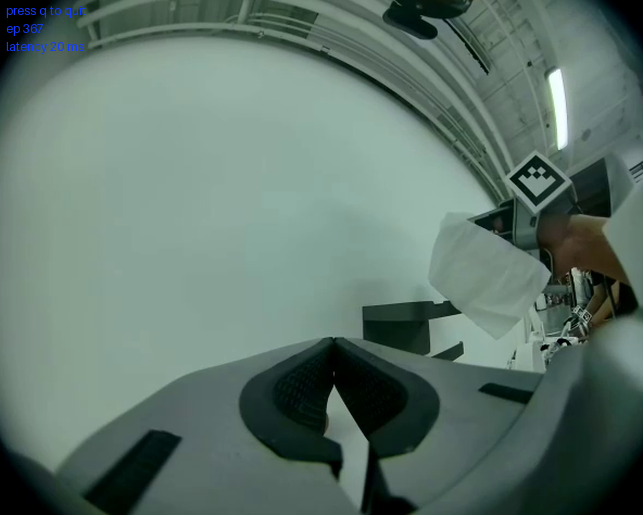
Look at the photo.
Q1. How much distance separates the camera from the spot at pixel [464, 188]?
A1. Roughly 804mm

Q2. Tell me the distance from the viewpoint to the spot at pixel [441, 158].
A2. Roughly 786mm

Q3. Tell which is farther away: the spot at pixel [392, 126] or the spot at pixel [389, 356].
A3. The spot at pixel [392, 126]

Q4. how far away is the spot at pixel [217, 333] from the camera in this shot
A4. Roughly 157mm

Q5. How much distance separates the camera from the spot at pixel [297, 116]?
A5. Roughly 321mm

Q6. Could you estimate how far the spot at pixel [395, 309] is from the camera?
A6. Roughly 178mm

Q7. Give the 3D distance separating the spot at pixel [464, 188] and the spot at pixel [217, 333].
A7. Roughly 1335mm

